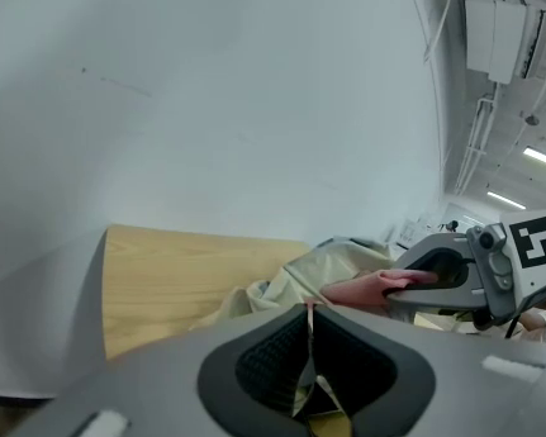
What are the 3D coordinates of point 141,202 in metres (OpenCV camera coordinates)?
(-0.270, -0.031, 0.363)

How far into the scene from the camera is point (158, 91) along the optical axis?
29.3cm

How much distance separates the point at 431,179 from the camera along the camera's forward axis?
6.570 ft

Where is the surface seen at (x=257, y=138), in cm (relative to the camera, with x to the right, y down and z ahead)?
(-4.1, -19.6, 45.2)

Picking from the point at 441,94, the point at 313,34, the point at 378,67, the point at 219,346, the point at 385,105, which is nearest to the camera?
the point at 219,346

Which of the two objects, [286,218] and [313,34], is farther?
[286,218]

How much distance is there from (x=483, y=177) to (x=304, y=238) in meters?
4.885

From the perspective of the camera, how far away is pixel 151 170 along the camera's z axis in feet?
1.149

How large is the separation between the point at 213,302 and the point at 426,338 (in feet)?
0.930

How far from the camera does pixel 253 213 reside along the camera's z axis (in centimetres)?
54.7

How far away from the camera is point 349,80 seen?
0.523 metres

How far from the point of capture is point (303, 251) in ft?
2.087

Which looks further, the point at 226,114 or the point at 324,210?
the point at 324,210

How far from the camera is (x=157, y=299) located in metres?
0.238

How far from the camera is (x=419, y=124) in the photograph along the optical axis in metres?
1.060

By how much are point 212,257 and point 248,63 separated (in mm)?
424

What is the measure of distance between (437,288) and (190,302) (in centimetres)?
30.7

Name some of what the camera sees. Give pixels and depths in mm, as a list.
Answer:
- pink cloth (362,289): 176 mm
